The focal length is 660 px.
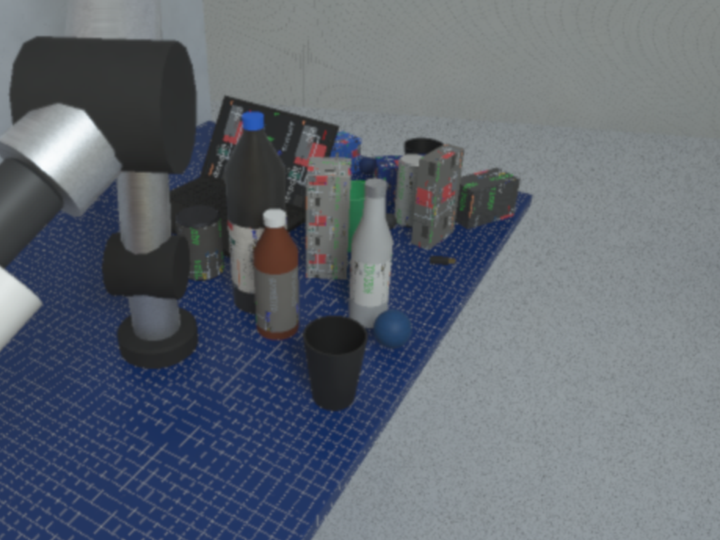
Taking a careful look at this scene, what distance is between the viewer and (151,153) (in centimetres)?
40.5

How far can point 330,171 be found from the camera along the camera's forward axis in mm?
1042

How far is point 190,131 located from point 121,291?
468 millimetres

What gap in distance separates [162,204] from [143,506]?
0.367m

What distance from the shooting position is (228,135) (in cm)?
139.8

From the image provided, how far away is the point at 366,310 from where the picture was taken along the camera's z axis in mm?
1006

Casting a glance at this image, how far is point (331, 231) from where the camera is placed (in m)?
1.082

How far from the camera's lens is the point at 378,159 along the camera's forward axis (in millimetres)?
1372

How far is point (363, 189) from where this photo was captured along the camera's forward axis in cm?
120.3

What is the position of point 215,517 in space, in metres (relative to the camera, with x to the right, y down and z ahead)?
(-0.159, 0.272, 0.725)

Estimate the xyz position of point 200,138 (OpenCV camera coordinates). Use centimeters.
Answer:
(-40.4, -33.2, 164.0)

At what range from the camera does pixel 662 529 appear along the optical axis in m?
1.831

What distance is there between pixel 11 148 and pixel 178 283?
50.7 centimetres

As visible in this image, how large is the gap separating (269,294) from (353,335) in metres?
0.150

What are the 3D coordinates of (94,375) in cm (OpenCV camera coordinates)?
(-36.9, 14.7, 90.1)

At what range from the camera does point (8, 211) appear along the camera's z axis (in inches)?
14.72
